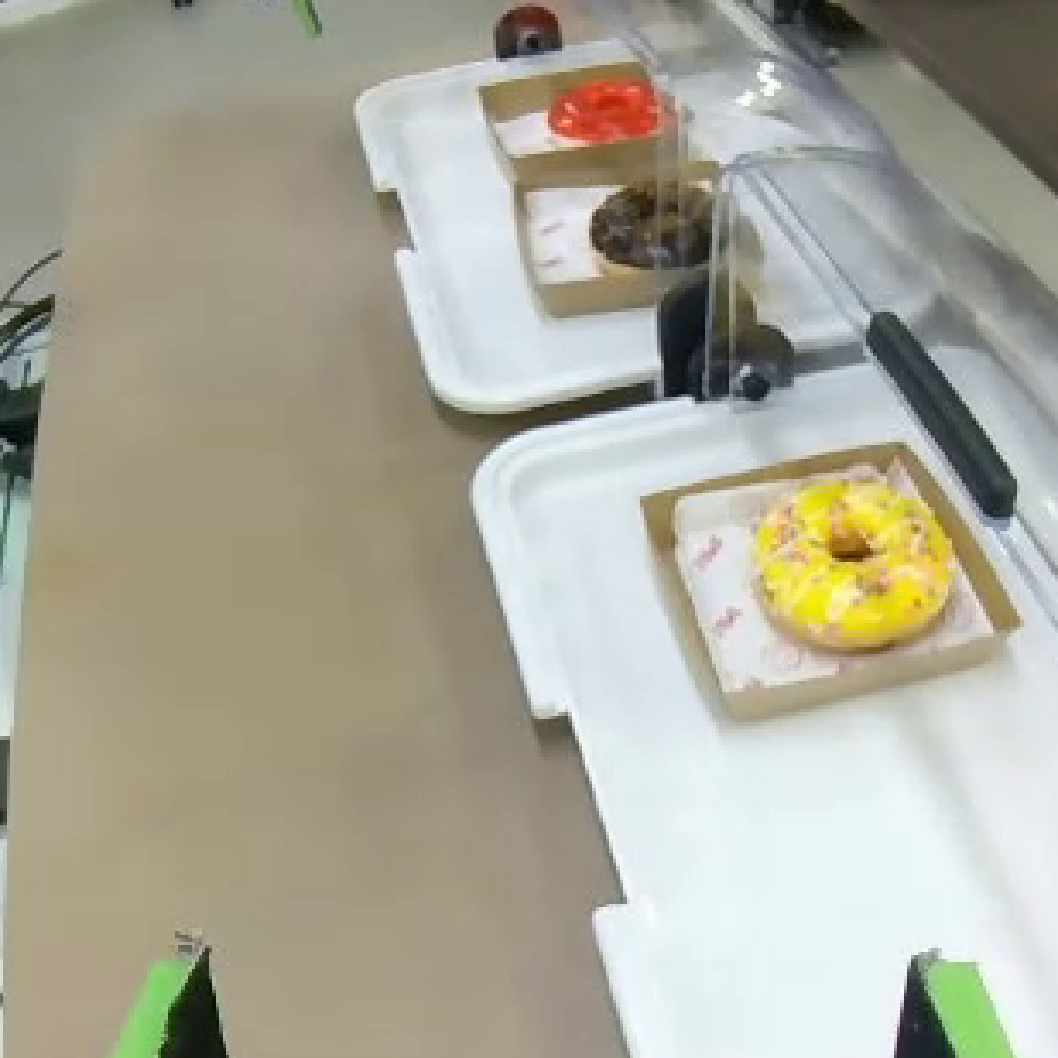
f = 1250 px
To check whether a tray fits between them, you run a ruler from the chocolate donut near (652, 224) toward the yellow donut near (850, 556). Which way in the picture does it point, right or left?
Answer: right
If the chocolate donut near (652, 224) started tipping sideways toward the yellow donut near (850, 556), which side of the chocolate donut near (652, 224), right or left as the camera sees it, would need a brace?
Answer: right
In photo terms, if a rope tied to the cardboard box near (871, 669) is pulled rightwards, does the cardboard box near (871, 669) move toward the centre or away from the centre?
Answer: away from the centre
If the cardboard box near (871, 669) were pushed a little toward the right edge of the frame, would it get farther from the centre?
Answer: yes
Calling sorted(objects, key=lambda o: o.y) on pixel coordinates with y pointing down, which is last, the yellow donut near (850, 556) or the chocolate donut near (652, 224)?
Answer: the yellow donut
